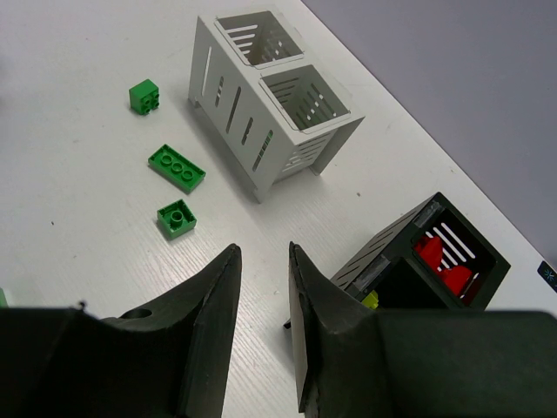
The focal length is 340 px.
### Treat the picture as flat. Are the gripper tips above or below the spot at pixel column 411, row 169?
below

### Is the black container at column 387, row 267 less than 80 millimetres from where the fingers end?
no

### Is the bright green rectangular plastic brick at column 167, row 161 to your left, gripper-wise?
yes

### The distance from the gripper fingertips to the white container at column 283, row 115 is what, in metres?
0.226 metres

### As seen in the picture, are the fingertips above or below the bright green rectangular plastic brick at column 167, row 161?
below

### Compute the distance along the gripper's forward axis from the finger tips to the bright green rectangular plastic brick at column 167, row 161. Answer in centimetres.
23.5 centimetres

